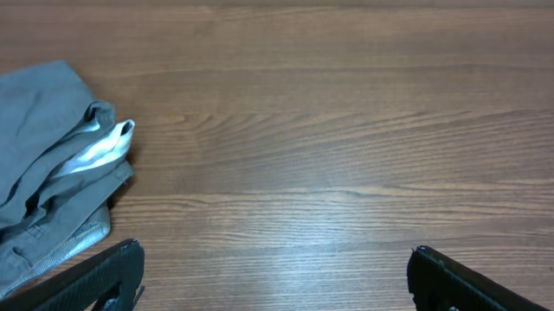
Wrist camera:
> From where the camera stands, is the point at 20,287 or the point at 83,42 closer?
Weighing the point at 20,287 against the point at 83,42 for camera distance, the nearer is the point at 20,287.
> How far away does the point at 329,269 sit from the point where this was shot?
The point at 329,269 appears at a camera distance of 0.324 m.
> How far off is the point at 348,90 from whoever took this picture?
As far as I can tell, the point at 348,90 is 0.450 m from the camera.
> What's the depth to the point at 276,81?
The z-distance from the camera to the point at 276,81 is 0.450 m.
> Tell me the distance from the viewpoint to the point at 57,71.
The picture puts the point at 57,71 at a depth of 0.393 m.
